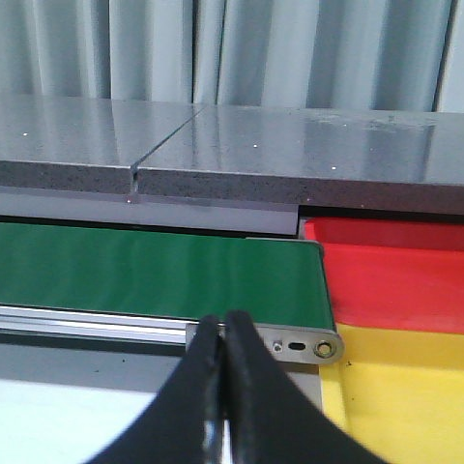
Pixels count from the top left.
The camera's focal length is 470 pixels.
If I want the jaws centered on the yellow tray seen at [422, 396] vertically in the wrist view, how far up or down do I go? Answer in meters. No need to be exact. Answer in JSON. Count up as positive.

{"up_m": -0.19}

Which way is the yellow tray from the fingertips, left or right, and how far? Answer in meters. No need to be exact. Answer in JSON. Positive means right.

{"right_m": 0.15}

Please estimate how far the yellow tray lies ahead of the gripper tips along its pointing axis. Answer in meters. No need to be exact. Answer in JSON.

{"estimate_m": 0.21}

